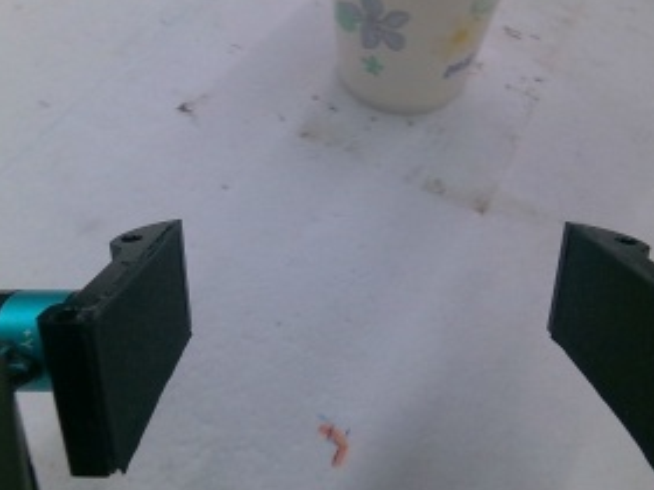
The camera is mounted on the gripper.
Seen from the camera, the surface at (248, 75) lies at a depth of 0.21 m.
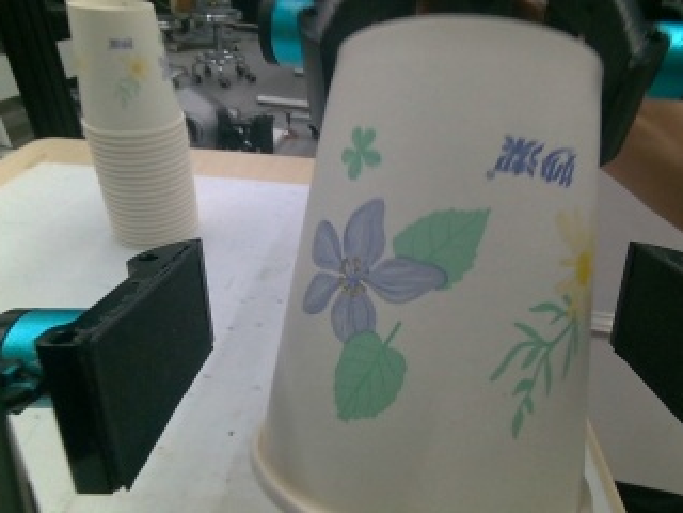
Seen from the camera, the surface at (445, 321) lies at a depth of 0.07 m.
